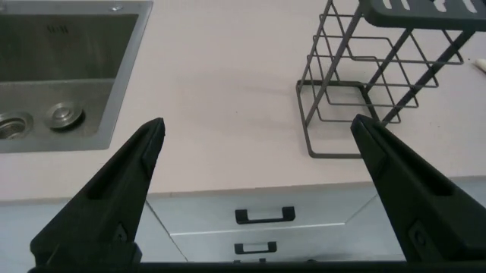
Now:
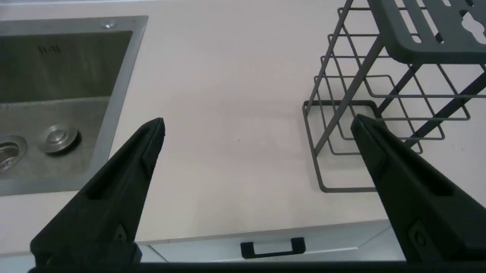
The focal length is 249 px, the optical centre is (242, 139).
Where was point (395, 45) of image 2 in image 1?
[370, 10]
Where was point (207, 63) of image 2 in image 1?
[208, 44]
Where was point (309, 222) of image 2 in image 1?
[298, 182]
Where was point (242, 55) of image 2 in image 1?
[241, 39]
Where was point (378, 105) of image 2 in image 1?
[365, 86]
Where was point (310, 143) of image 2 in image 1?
[301, 115]
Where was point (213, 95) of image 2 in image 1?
[213, 73]
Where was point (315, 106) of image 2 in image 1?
[307, 85]
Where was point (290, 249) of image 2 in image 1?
[281, 216]
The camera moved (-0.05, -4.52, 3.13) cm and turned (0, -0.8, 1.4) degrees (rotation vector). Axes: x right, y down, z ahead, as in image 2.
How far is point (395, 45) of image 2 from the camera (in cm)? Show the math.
Match in image 1: (370, 10)
Lens distortion: small
With the camera's turn undone = (370, 10) rotated by (0, 0.8, -1.4) degrees = (371, 6)
Disparity in y = 6 − 45 = -39 px
Pixels from centre = 6 − 139 = -133 px
Depth = (focal length × move down − pixels from centre × move ahead) / disparity = (249 × (-4.52) − (-133) × 3.13) / (-39) = (-1125.48 − (-416.29)) / (-39) = -709.19 / (-39) = 18.2 cm
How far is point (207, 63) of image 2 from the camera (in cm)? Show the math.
Match in image 1: (208, 44)
Lens distortion: small
With the camera's turn undone = (208, 44) rotated by (0, 0.8, -1.4) degrees = (209, 45)
Disparity in y = 45 − 63 = -18 px
Pixels from centre = 45 − 139 = -94 px
Depth = (focal length × move down − pixels from centre × move ahead) / disparity = (249 × (-4.52) − (-94) × 3.13) / (-18) = (-1125.48 − (-294.22)) / (-18) = -831.26 / (-18) = 46.2 cm
